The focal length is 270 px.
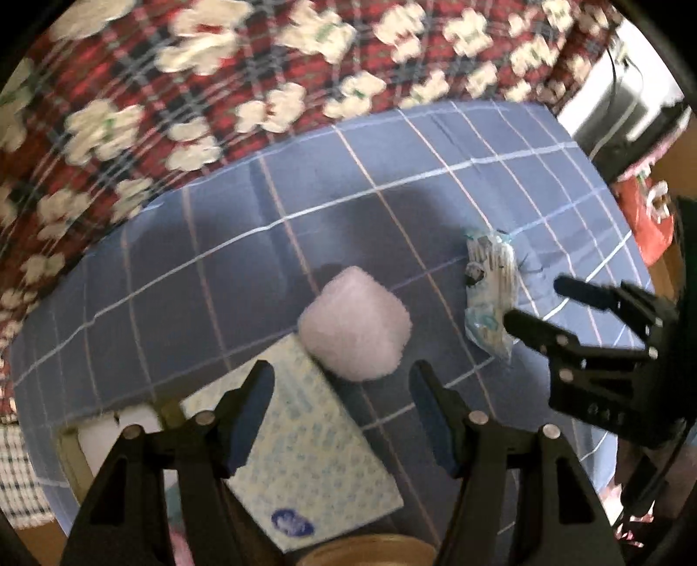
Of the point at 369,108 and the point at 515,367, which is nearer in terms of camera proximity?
the point at 515,367

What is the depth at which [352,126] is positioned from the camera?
0.257 m

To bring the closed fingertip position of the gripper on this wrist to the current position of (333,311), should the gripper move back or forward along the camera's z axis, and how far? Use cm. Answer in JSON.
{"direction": "forward", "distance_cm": 3.2}

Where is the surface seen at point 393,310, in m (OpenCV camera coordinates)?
(0.035, 0.009, 0.177)

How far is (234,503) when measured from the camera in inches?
6.03

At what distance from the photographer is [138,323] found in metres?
0.199

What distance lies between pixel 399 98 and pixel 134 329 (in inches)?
15.42

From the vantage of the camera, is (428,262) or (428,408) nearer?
(428,408)

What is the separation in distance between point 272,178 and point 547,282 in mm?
297

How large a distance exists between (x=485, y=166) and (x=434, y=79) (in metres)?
0.133

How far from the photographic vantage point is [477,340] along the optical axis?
18.0 cm

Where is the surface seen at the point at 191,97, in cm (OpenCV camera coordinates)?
(-12.3, -16.4, 14.5)

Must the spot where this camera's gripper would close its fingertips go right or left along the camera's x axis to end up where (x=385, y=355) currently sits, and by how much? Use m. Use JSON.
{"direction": "right", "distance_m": 0.029}

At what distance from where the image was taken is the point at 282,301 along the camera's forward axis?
206mm

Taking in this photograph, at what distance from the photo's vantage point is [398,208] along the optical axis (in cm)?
22.8

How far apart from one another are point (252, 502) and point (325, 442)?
0.066m

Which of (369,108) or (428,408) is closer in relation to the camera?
(428,408)

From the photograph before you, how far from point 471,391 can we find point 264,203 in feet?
0.802

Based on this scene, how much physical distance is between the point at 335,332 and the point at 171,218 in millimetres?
208

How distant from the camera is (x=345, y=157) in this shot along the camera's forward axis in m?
0.244

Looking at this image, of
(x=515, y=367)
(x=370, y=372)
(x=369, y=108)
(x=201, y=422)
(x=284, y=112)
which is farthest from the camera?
(x=369, y=108)

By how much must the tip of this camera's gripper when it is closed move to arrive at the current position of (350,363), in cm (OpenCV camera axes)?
(0.6, 0.6, 3.0)

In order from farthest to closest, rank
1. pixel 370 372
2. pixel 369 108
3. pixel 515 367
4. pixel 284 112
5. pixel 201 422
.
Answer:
1. pixel 369 108
2. pixel 284 112
3. pixel 515 367
4. pixel 370 372
5. pixel 201 422

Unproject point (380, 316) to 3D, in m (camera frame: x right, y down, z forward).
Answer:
(0.025, 0.012, 0.171)

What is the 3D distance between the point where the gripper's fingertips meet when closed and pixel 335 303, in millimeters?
46

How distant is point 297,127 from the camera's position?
0.250 m

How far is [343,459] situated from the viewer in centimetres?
12.8
